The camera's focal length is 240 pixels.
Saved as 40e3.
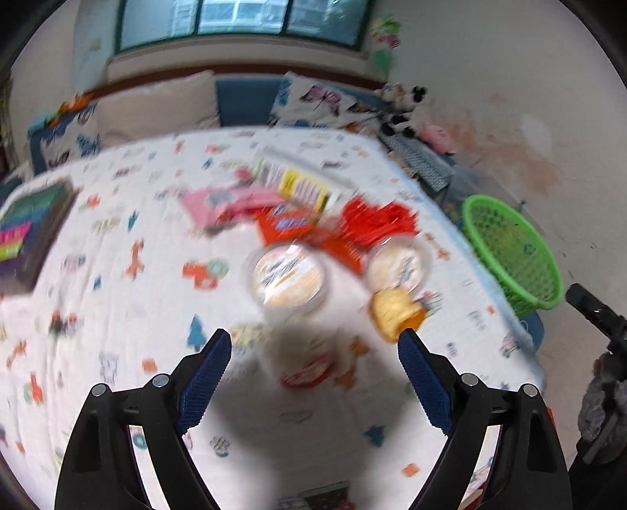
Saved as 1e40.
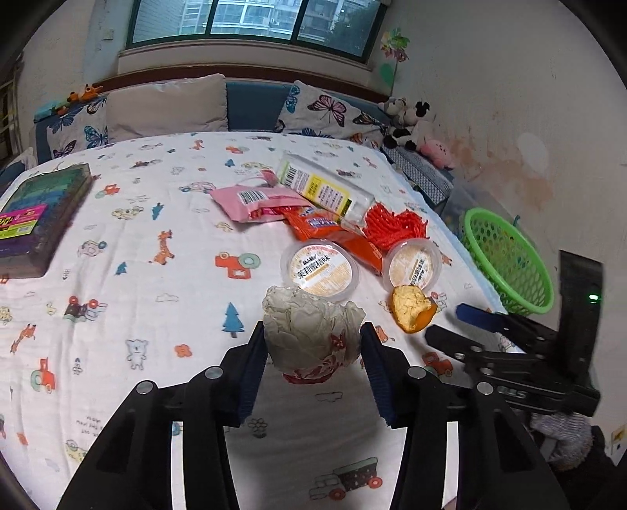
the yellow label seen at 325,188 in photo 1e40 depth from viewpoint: 29.5 centimeters
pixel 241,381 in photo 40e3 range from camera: 15.8 centimeters
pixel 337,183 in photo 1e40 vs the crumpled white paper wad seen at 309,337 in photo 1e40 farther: Pixel 337,183 in photo 1e40
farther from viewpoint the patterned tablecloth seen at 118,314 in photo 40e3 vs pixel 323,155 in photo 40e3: Pixel 323,155 in photo 40e3
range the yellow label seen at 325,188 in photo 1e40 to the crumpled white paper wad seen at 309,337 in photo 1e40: 22.9 centimeters
